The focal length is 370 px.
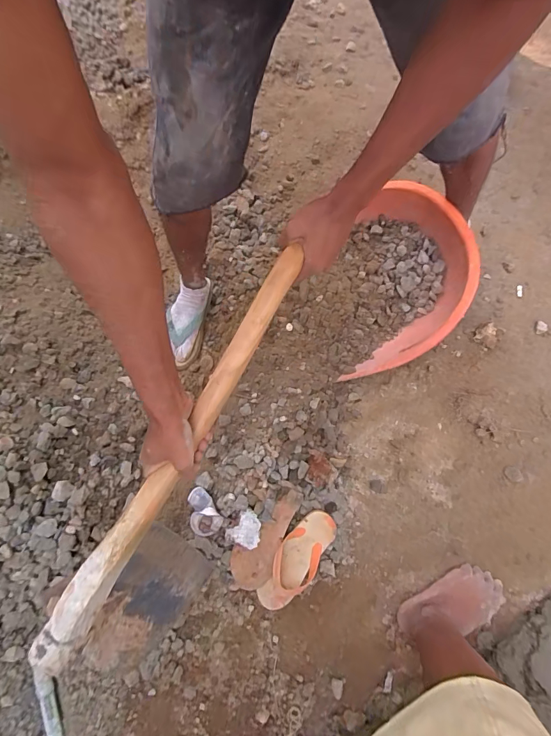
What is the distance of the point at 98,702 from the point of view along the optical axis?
2.469 ft

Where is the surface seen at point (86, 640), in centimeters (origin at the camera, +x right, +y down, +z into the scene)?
(-23.7, 34.1, 46.9)

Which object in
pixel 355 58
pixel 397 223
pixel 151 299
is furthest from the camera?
pixel 355 58

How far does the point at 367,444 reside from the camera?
2.960 feet

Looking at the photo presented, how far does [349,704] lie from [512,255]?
1.16 m

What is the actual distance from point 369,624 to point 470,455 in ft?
1.44

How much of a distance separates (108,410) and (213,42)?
69.1 centimetres

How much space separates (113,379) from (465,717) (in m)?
0.85

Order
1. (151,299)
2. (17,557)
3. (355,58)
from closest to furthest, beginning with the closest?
(151,299), (17,557), (355,58)

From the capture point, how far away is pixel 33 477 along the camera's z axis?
0.76m

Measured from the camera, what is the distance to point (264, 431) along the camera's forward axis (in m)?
0.84

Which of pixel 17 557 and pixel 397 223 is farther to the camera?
pixel 397 223

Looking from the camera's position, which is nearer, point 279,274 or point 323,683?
point 279,274

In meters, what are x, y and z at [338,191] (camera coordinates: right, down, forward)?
(0.078, -0.218, 0.460)

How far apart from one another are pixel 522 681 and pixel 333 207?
0.98m

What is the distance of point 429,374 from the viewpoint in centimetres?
94.0

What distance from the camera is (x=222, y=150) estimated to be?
0.55m

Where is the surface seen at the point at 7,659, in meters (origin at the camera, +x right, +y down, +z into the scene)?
(-0.520, 0.566, 0.726)

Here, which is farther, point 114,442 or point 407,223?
point 407,223

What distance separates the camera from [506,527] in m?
0.83

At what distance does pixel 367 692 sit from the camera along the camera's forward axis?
775 millimetres

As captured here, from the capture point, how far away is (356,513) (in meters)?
0.85

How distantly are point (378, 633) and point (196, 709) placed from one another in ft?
1.31
